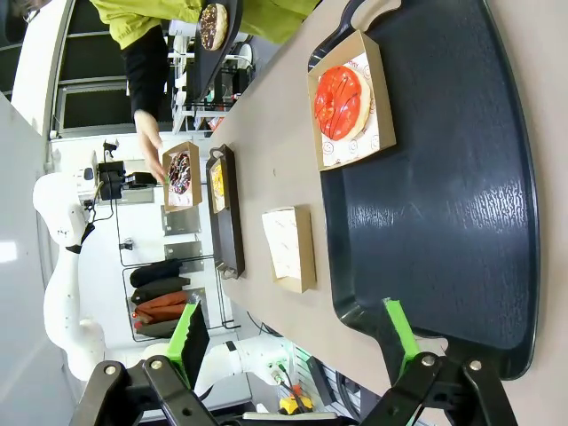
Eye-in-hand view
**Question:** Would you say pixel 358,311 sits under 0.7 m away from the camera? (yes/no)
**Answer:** yes

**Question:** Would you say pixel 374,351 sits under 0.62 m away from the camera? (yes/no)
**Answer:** yes

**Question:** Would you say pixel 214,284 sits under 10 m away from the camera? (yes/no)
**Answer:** yes

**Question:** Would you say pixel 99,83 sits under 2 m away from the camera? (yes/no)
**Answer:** no

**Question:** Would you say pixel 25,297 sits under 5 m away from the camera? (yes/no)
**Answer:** yes

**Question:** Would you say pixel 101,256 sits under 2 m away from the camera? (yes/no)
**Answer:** no

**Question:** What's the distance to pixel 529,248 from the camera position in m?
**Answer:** 0.21 m

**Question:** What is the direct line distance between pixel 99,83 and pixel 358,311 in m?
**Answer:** 4.80 m

